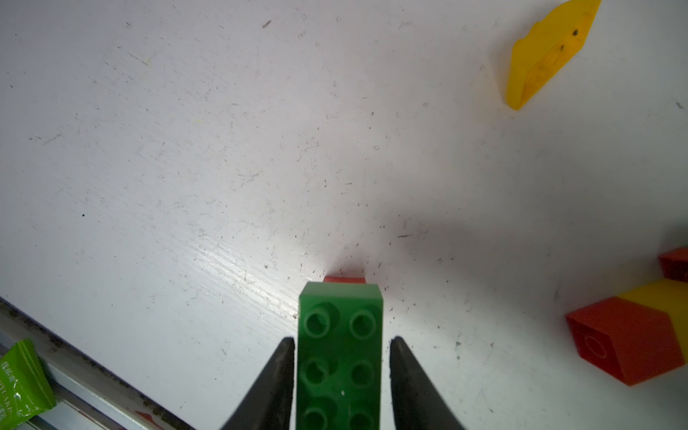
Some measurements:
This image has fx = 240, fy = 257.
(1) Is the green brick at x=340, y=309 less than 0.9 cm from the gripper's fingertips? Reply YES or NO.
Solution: NO
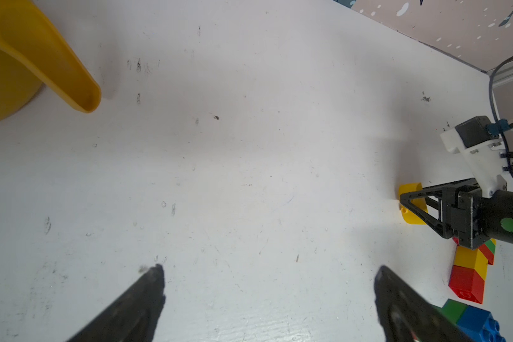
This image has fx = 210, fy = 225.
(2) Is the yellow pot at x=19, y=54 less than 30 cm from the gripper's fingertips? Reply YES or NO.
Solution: YES
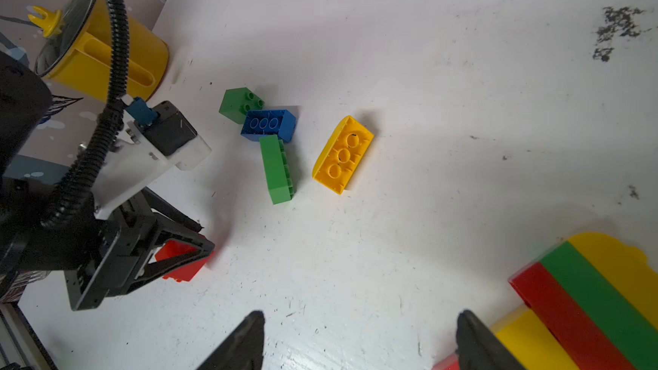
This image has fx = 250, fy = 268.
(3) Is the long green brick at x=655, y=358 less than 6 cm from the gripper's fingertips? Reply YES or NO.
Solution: NO
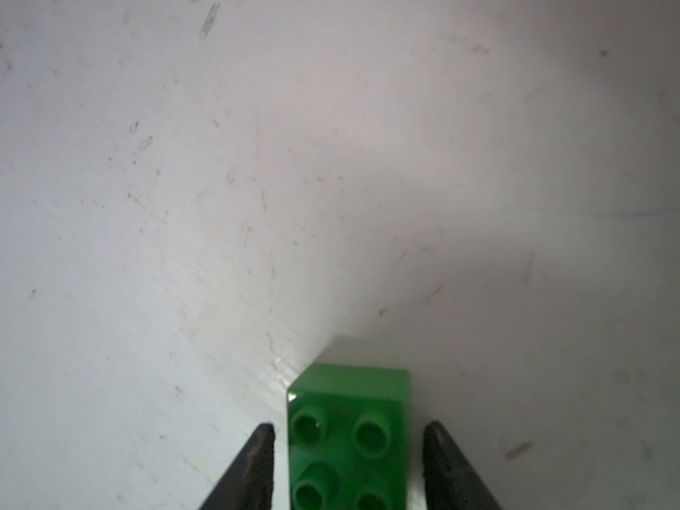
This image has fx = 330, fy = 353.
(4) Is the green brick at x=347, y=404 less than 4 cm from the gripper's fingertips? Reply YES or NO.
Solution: YES
